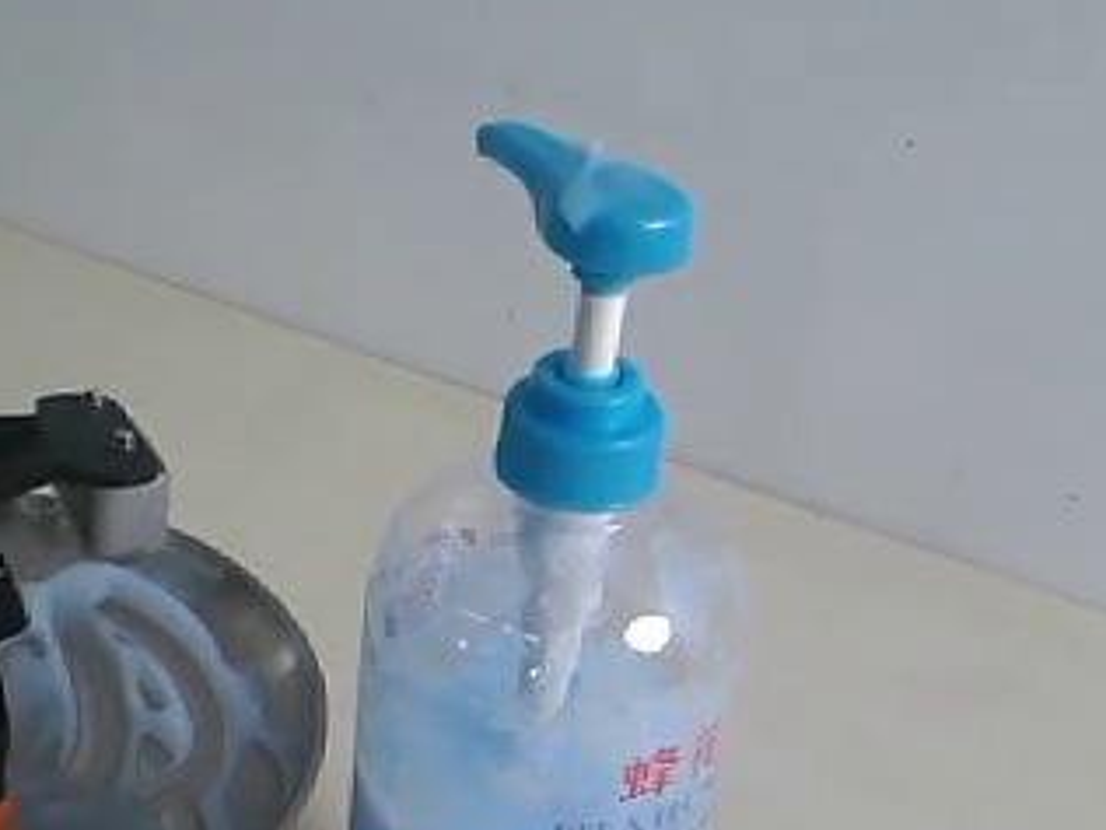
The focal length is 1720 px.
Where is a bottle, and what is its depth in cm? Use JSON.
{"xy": [554, 691], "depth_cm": 37.1}
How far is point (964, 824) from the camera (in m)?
0.587
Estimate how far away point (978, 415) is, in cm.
69.2
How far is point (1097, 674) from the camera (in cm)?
66.4
